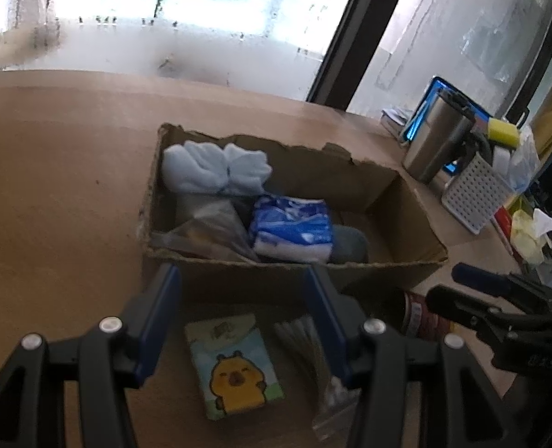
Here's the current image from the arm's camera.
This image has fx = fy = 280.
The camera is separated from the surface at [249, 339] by 17.0 centimetres.
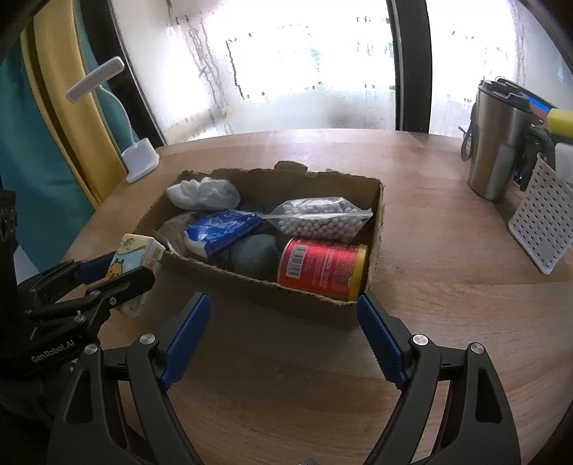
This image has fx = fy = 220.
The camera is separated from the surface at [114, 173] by 47.7 centimetres.
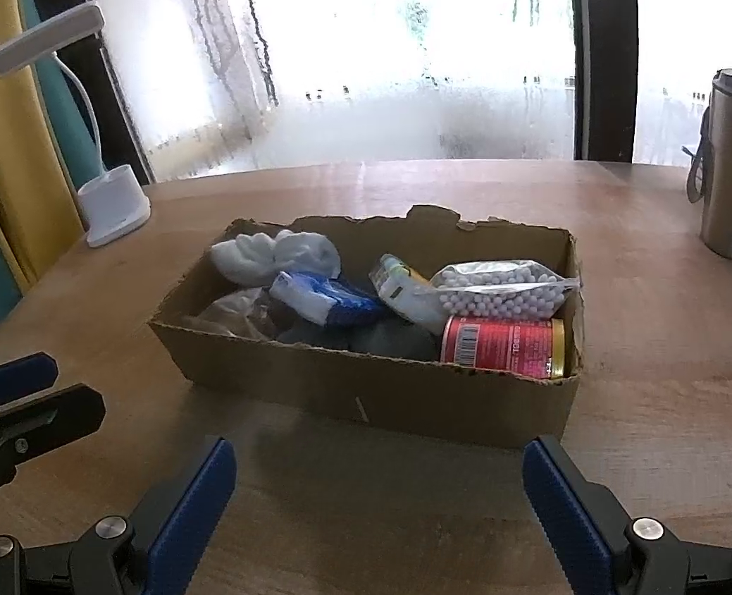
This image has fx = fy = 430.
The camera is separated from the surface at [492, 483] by 20.9 centimetres.
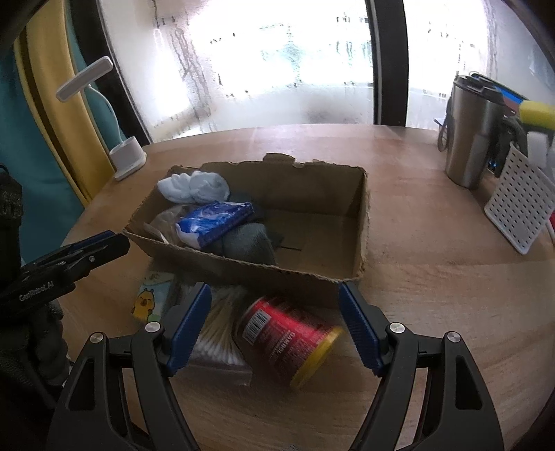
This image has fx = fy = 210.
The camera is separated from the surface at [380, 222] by 23.2 centimetres.
